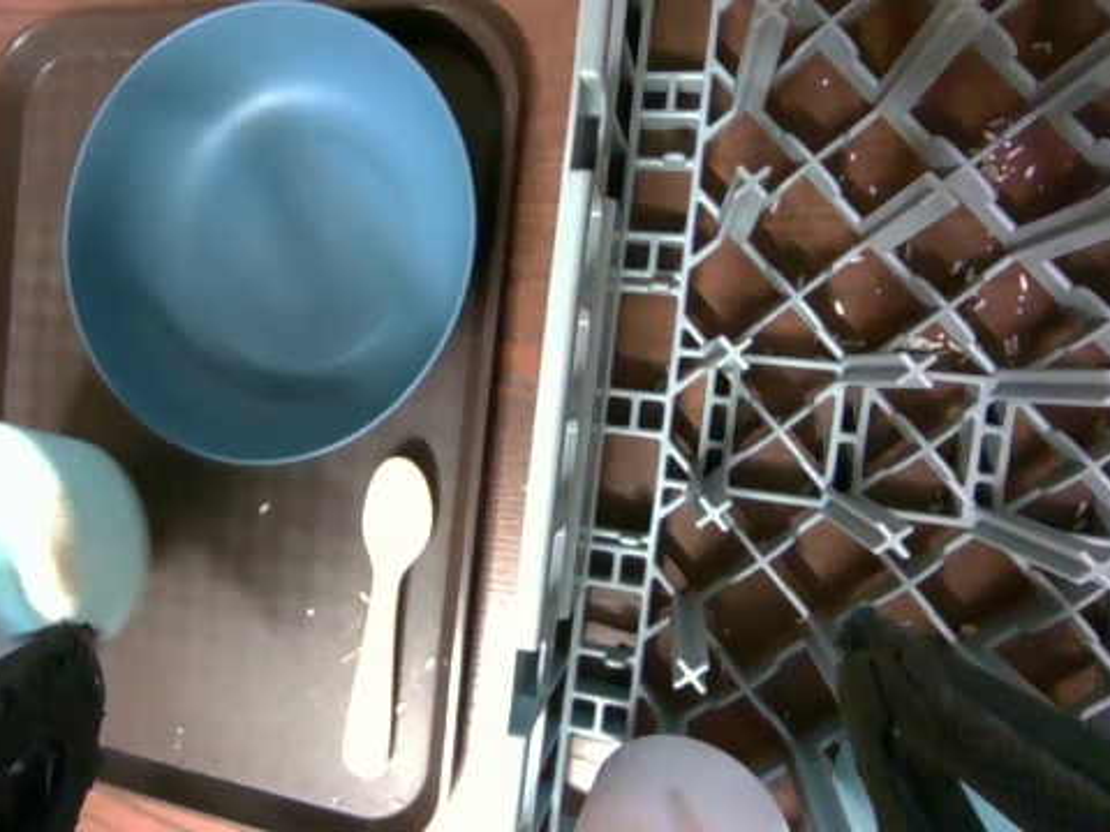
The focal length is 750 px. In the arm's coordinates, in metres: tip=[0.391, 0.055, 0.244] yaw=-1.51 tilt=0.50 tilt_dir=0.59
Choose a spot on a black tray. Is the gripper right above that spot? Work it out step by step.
Black tray: pixel (227, 671)
Going straight down, the gripper lands at: (606, 490)
Gap right in the picture: about -0.196 m
Gap up in the picture: about -0.102 m
Picture right, in the arm's axes = (cos(yaw), sin(yaw)) = (cos(-1.51), sin(-1.51)) = (0.061, -0.998)
Picture up, in the arm's axes = (-sin(yaw), cos(yaw)) = (0.998, 0.061)
Move = gap right * picture right + gap up * picture up = -0.196 * (0.061, -0.998) + (-0.102) * (0.998, 0.061) = (-0.114, 0.189) m
Target = tip + move = (0.391, 0.055) + (-0.114, 0.189) = (0.277, 0.244) m
Distance to move = sqrt((-0.114)^2 + 0.189^2) = 0.221 m
Lined up (within 0.02 m)? 0.221 >= 0.02, so no
